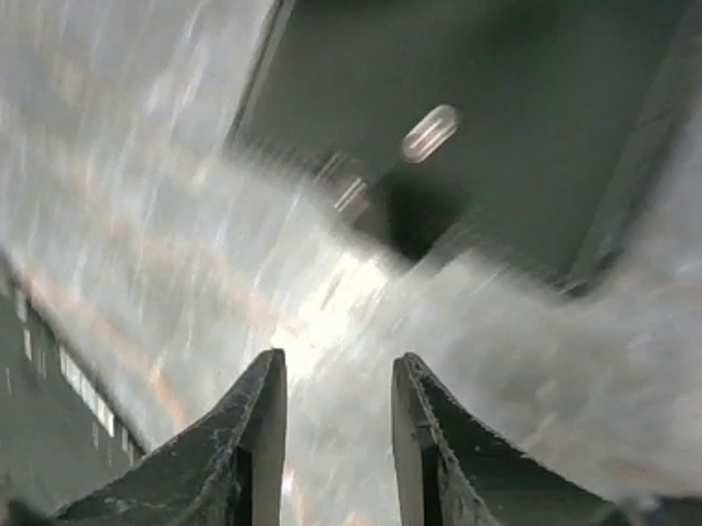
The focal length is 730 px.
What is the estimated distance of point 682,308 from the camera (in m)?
0.18

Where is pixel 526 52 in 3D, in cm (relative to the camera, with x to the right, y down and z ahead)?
(4.4, -5.2, 18.2)

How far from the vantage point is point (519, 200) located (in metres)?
0.18

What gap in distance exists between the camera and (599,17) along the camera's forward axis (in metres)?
0.18

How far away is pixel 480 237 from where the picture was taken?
188mm

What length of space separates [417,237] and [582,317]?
0.157ft

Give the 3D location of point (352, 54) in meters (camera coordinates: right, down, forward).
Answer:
(0.000, -0.056, 0.198)

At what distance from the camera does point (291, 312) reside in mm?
216

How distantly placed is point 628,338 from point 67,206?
18.4 cm

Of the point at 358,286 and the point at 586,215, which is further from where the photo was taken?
the point at 358,286

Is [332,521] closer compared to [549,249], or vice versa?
[549,249]

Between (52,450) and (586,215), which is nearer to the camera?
(586,215)

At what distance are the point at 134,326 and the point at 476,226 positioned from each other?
119 mm

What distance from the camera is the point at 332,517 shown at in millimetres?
210

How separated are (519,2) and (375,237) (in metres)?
0.07

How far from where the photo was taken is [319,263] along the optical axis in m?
0.21

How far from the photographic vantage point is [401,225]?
0.20 meters

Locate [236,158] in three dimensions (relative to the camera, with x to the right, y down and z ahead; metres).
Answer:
(-0.035, -0.032, 0.224)

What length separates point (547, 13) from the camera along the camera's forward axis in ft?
0.59

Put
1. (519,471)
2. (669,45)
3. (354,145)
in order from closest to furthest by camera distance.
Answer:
(519,471)
(669,45)
(354,145)

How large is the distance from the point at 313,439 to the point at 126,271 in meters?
0.08

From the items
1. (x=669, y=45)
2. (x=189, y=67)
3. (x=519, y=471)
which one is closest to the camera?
(x=519, y=471)

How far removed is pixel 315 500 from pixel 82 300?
0.10 m
